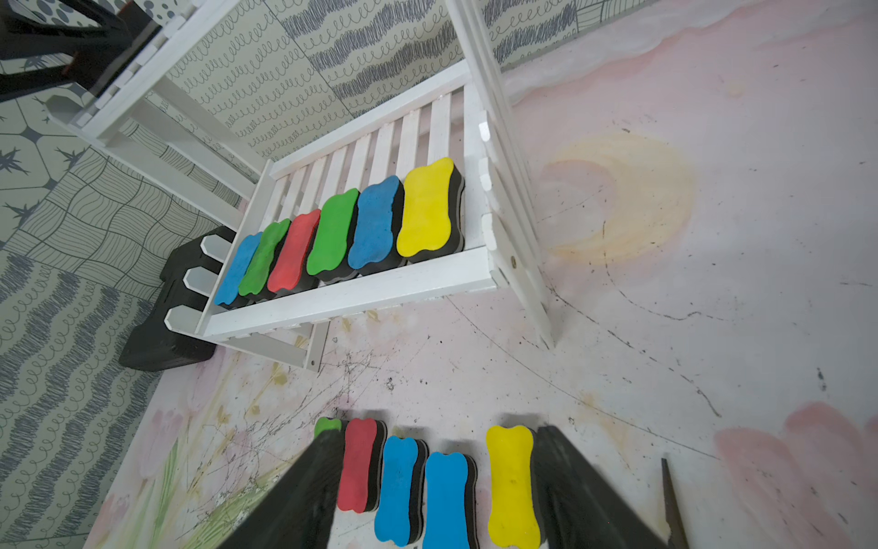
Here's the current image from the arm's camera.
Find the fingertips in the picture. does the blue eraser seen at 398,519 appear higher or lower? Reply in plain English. The blue eraser seen at 398,519 is lower in the picture.
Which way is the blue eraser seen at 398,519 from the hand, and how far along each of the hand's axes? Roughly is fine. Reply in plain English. Move the gripper 31 mm to the left, 193 mm down and 75 mm forward.
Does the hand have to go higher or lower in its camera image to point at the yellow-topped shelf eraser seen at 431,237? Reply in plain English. Camera frame says up.
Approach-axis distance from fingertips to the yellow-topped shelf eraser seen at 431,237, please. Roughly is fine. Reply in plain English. Around 111 mm forward.
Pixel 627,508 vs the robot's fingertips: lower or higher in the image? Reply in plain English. Pixel 627,508 is lower in the image.
